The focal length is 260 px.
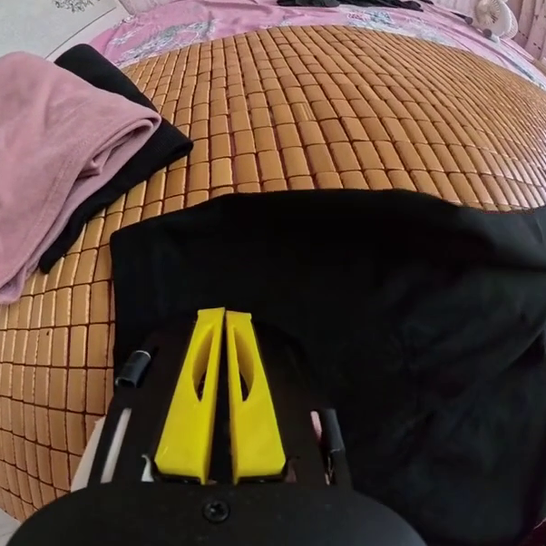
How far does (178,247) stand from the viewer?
0.26 m

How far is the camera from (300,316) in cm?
22.3

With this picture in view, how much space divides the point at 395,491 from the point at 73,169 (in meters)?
0.47

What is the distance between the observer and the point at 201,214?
0.884ft

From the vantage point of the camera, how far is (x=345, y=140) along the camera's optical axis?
12.82 inches

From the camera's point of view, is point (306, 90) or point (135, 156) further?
point (306, 90)

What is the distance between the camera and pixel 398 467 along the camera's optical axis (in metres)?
0.16

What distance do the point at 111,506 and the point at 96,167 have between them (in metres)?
0.36

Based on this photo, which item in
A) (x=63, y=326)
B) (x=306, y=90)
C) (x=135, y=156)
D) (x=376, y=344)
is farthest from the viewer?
(x=306, y=90)

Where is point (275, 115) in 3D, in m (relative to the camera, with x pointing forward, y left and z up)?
(0.357, -0.012, 0.240)

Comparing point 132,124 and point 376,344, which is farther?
point 132,124

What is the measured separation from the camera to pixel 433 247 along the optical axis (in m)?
0.24

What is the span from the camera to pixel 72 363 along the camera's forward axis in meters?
0.22

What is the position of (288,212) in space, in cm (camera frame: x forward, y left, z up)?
(26.2, -1.7, 6.2)

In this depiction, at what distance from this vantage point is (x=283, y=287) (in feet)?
0.77

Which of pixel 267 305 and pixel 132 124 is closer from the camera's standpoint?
pixel 267 305

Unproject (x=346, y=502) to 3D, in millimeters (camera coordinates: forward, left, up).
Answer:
(43, -20, -52)

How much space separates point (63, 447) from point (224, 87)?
625 mm

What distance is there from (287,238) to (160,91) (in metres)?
0.47

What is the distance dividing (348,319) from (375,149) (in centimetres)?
24.1

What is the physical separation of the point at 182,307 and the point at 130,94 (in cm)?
36.4

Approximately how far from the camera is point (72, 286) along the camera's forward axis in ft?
0.87

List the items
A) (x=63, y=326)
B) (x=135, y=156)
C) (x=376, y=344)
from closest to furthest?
1. (x=376, y=344)
2. (x=63, y=326)
3. (x=135, y=156)
